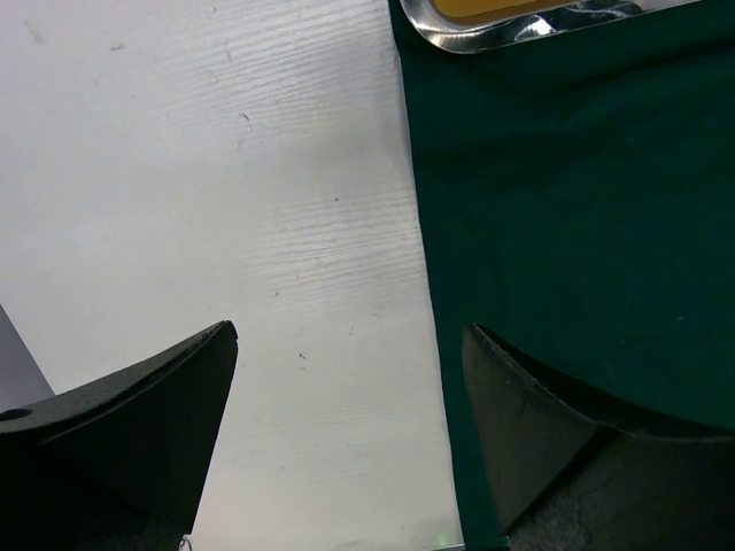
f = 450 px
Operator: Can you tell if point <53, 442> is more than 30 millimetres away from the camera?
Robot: Yes
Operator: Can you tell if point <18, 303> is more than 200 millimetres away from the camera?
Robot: Yes
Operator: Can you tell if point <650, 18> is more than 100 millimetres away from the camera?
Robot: Yes
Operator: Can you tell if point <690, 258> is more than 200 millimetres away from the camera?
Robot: Yes
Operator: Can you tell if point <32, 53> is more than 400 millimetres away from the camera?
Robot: No
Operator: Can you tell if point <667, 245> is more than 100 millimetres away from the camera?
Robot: Yes
